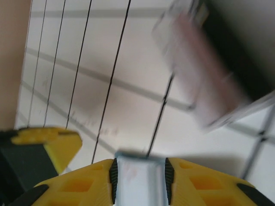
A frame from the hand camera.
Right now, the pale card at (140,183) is 5.2 inches from the gripper tips.
